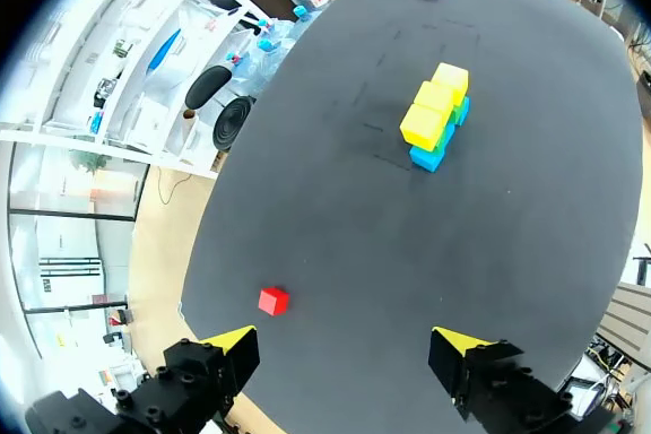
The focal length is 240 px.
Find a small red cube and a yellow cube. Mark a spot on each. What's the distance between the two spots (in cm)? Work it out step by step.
Small red cube: pixel (275, 300), depth ~ 31.7 cm
Yellow cube: pixel (423, 124), depth ~ 18.3 cm
Offset in the image plane ~ 24.7 cm
Depth offset = 31.7 - 18.3 = 13.4 cm
Distance = sqrt(offset in the image plane**2 + depth offset**2) = sqrt(24.7**2 + 13.4**2) = 28.1 cm
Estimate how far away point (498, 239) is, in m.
0.230
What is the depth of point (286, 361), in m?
0.340
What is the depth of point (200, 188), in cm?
161.3
